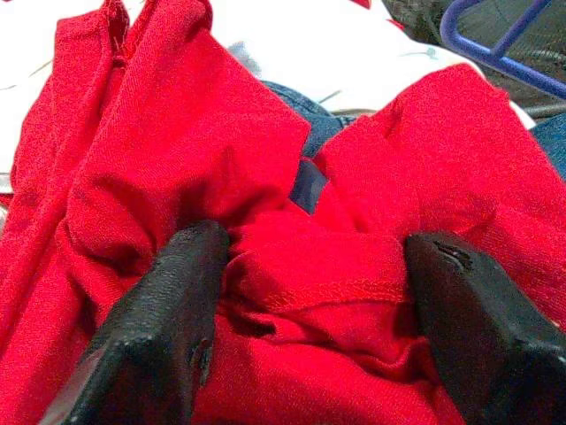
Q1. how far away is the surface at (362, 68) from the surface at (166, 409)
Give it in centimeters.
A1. 17.6

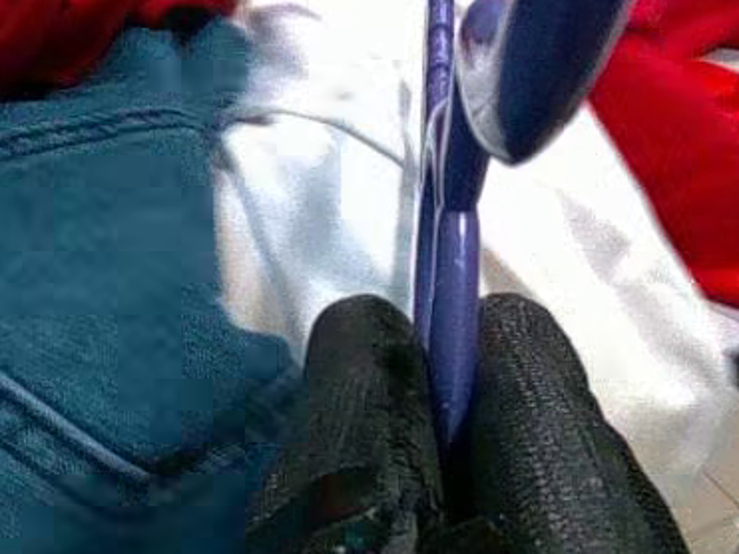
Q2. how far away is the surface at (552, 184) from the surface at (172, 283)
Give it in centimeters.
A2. 14.2

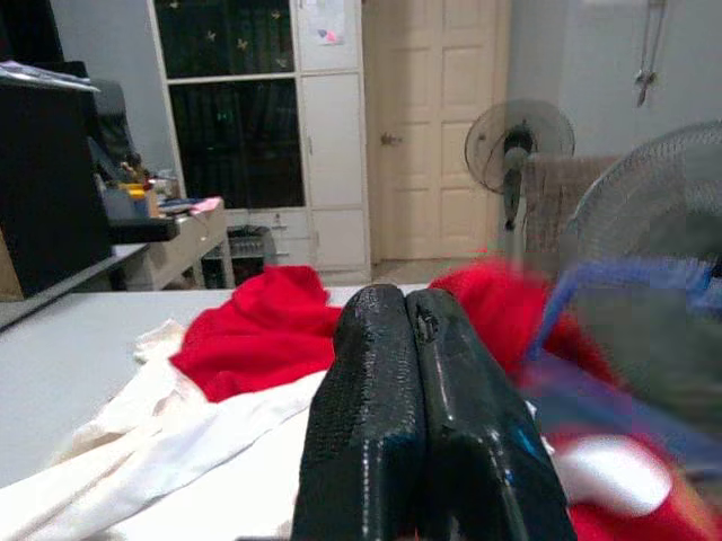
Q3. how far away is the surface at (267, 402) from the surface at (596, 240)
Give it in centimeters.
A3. 60.8

